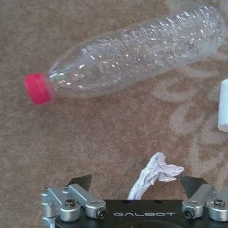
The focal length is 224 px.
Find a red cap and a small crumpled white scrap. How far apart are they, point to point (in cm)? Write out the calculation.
Red cap: pixel (38, 87), depth ≈ 22.0 cm
Small crumpled white scrap: pixel (156, 172), depth ≈ 23.7 cm
Gap in the image plane ≈ 14.7 cm
Depth gap = 23.7 - 22.0 = 1.7 cm
Distance = sqrt(gap in the image plane^2 + depth gap^2) = sqrt(14.7^2 + 1.7^2) = 14.8 cm
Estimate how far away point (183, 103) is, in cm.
27.7
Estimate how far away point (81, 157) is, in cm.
24.5
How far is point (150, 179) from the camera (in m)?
0.234
